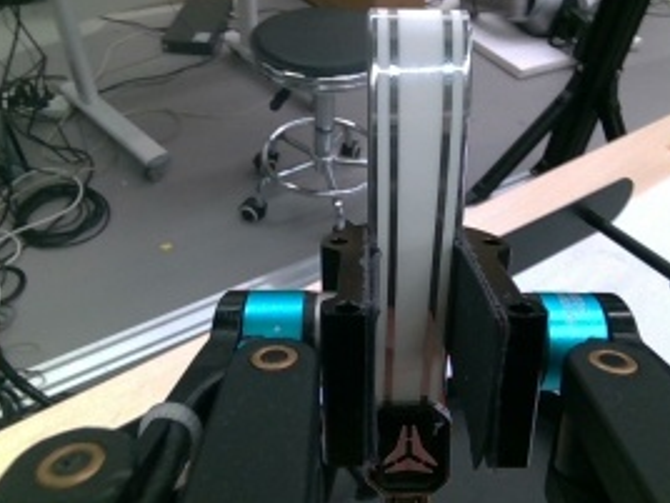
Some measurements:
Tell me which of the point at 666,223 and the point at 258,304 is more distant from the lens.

the point at 666,223

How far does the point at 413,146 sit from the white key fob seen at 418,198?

approximately 0.009 metres

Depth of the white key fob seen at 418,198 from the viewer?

approximately 0.091 metres

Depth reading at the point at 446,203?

approximately 0.092 metres

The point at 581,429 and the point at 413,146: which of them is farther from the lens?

the point at 413,146

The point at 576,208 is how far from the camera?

approximately 0.199 metres

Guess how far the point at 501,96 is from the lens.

approximately 1.930 metres

